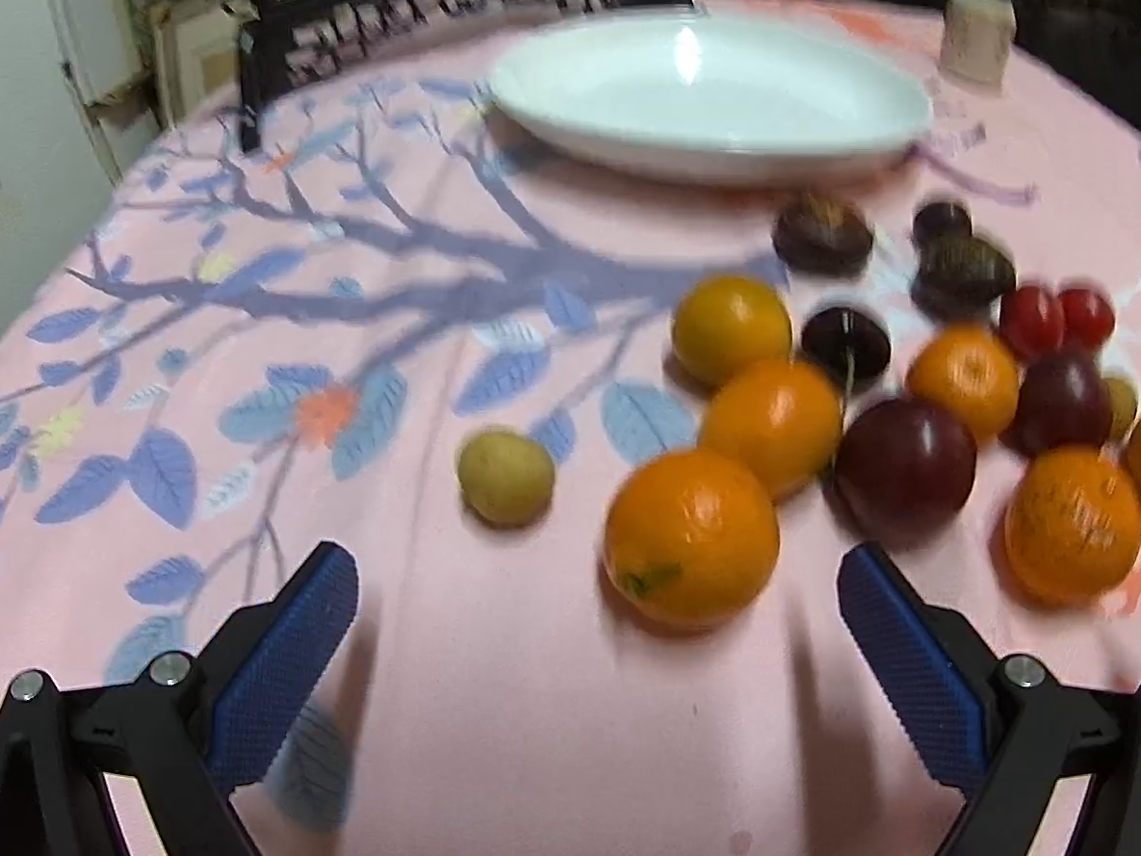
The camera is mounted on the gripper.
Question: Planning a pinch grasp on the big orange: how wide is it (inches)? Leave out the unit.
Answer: 1.5

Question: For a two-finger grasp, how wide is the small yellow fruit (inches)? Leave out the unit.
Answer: 1.0

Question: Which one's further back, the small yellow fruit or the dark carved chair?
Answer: dark carved chair

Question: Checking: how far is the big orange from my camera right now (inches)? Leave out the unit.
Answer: 4.5

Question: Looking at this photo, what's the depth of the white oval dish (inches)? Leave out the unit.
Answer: 13.0

